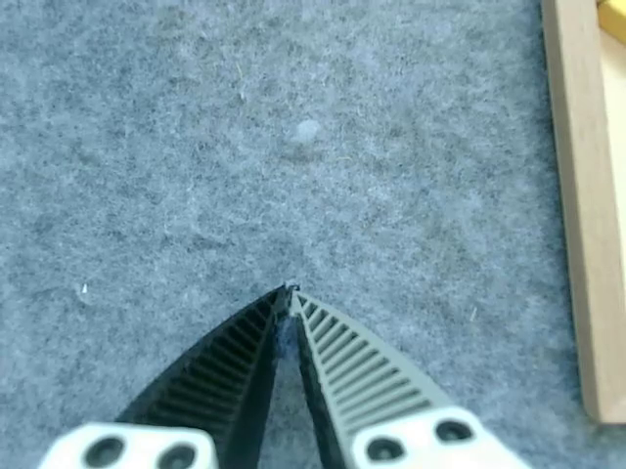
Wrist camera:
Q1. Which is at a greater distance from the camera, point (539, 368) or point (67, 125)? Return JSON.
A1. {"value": "point (67, 125)"}

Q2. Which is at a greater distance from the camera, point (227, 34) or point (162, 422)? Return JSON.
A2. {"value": "point (227, 34)"}

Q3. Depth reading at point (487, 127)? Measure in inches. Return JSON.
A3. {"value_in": 5.1}

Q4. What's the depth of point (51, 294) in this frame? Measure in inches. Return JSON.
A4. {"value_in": 5.7}

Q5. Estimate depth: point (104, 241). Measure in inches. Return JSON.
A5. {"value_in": 5.7}

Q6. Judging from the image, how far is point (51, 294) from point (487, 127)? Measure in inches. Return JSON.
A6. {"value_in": 5.8}

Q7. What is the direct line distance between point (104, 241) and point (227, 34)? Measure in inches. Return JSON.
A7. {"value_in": 3.0}

